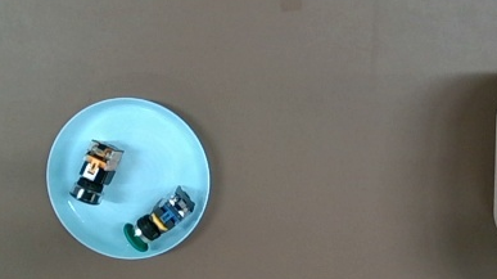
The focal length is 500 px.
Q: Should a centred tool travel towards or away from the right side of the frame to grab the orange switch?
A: away from
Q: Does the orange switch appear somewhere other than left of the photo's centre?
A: no
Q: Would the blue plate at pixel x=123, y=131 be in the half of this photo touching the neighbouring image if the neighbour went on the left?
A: yes
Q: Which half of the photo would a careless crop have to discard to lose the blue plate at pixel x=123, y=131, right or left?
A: left
